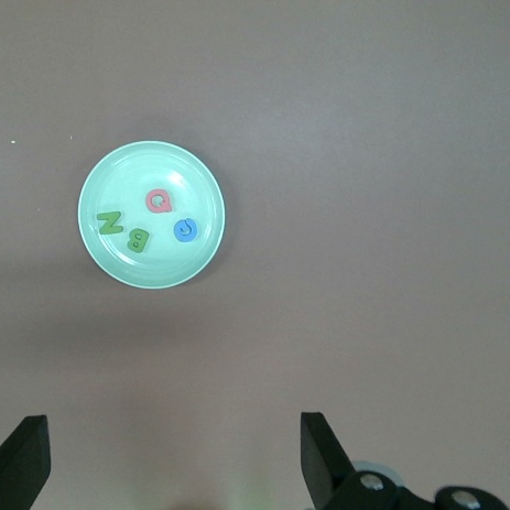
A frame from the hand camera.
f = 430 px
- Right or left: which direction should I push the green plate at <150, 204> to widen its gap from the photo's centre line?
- Left.
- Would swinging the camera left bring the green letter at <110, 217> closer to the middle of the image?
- Yes.
